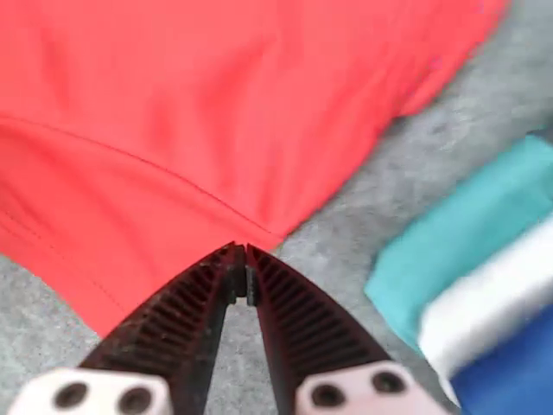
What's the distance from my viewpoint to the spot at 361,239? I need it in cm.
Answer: approximately 18.4 cm
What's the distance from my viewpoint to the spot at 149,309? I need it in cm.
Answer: approximately 10.0 cm
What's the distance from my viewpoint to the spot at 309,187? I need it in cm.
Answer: approximately 17.4 cm
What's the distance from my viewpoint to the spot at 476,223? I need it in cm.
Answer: approximately 16.3 cm
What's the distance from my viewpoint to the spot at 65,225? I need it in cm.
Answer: approximately 17.9 cm
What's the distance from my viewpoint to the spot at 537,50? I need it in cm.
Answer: approximately 15.6 cm
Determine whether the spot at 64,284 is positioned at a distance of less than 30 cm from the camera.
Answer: yes
